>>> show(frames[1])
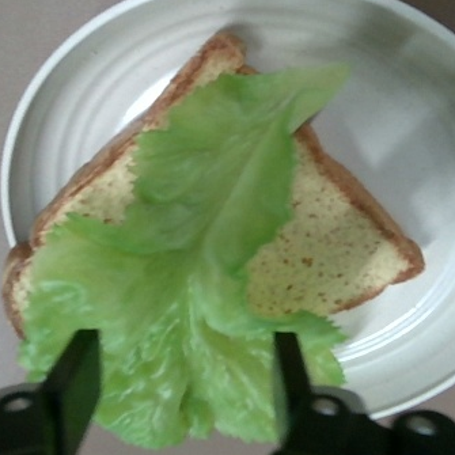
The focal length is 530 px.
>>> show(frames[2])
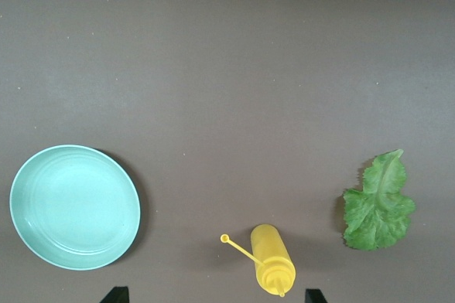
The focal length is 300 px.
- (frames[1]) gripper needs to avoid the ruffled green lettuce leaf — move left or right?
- Right
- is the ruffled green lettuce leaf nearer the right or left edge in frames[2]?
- Right
